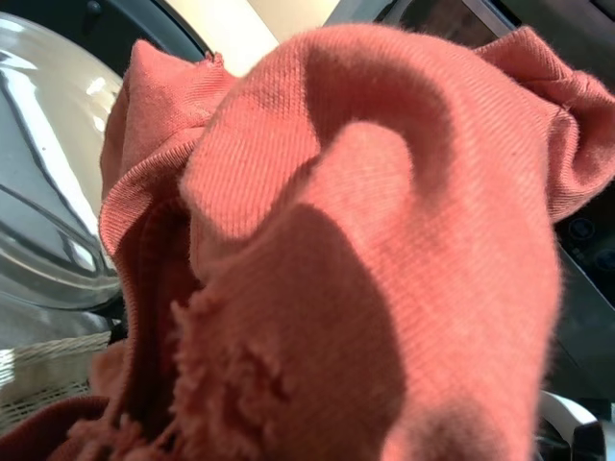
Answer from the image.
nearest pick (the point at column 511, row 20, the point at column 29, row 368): point at column 511, row 20
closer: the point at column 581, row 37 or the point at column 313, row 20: point at column 581, row 37
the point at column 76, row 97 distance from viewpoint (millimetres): 295
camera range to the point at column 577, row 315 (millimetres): 245
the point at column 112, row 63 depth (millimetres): 279
